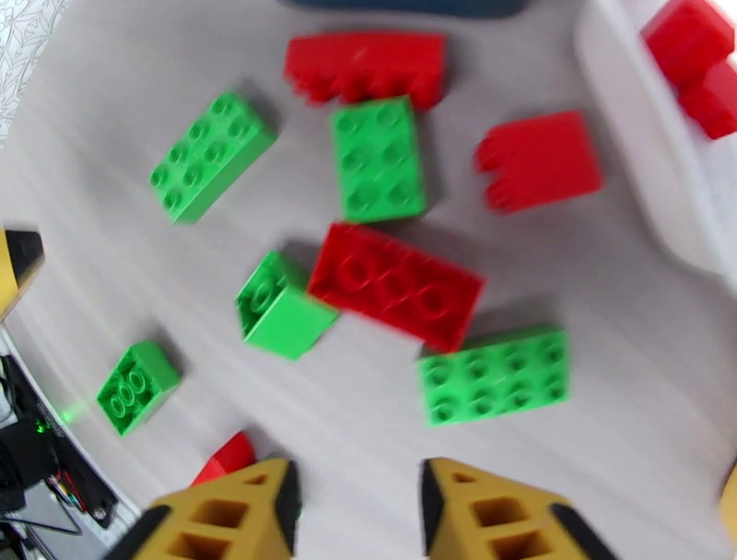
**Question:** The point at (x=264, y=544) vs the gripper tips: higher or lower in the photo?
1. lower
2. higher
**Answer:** 1

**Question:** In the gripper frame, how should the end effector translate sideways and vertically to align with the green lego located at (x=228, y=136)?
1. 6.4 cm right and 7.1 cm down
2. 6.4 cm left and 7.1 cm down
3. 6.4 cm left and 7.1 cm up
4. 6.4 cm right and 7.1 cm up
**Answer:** 3

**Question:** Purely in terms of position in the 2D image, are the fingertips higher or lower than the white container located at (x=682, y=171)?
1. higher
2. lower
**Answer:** 2

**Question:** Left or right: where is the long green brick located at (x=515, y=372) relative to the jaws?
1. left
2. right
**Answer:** 2

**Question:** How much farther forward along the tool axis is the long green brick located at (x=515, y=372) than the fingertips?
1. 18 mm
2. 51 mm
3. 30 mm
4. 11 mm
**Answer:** 2

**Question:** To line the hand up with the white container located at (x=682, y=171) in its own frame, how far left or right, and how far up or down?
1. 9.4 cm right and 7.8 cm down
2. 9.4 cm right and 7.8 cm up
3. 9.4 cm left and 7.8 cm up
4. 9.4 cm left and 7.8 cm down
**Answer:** 2

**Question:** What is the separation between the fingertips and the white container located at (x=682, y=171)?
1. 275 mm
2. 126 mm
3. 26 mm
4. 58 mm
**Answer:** 2

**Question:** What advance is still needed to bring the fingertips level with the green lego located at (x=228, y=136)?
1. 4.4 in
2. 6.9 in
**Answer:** 1

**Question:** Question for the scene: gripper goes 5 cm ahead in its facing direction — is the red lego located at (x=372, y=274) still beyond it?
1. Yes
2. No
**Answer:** 1

